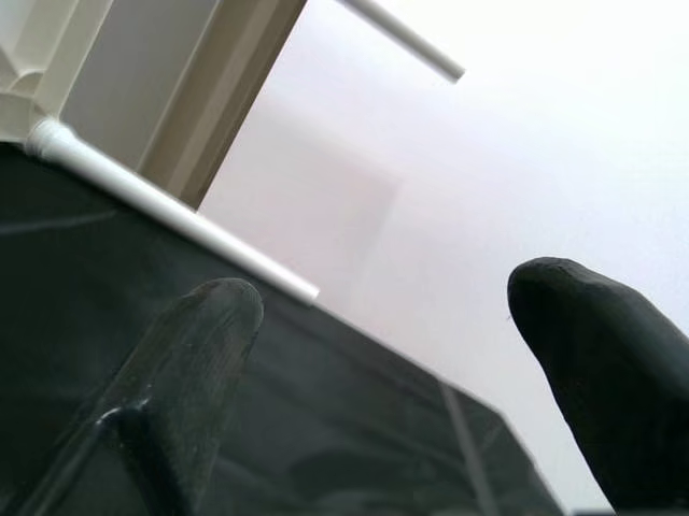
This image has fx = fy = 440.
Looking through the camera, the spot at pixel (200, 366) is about 0.068 m away.
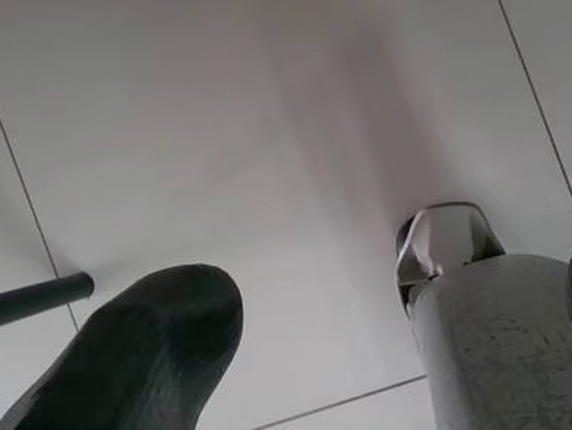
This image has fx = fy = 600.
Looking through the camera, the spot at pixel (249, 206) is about 0.646 m away.
